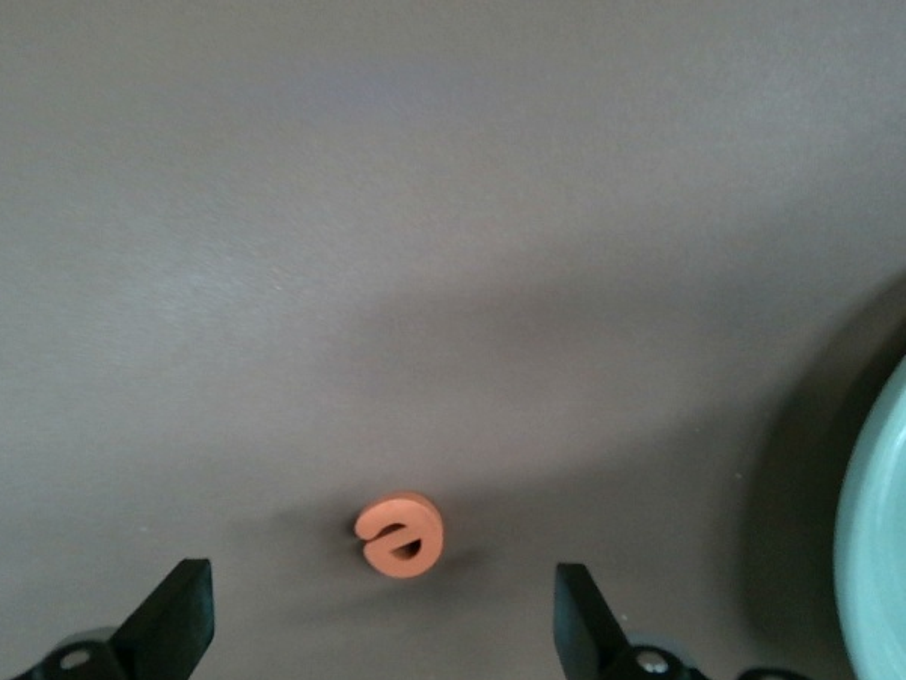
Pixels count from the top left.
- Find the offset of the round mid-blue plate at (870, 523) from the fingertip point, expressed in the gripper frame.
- 12 centimetres right, 2 centimetres up and 2 centimetres back.
